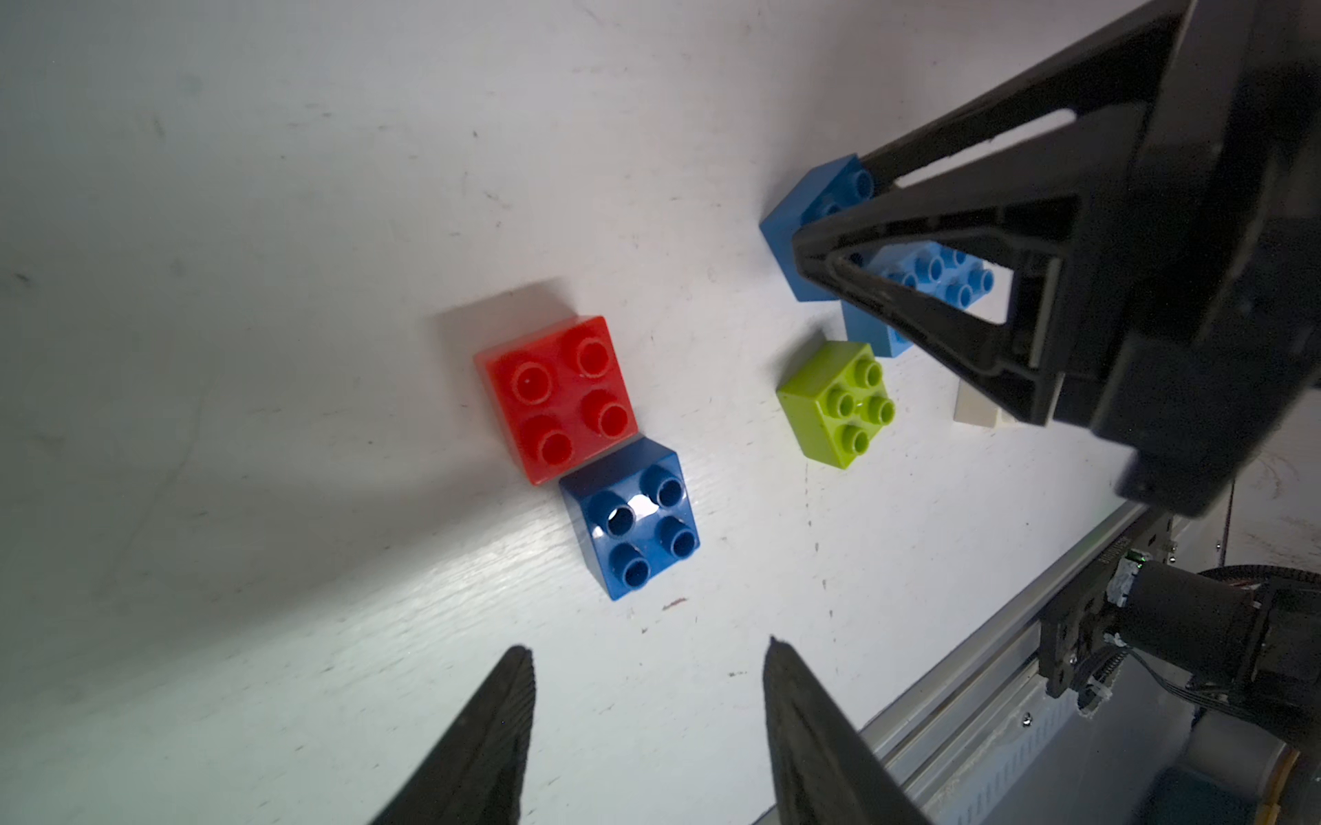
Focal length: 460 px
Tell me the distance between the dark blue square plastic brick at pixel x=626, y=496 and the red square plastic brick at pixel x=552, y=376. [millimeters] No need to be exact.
About 37 millimeters
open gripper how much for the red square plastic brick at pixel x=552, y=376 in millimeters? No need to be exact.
About 31 millimeters
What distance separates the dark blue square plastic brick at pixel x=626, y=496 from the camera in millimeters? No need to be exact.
About 125 millimeters
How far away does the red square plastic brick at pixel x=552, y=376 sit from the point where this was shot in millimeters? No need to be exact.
About 110 millimeters
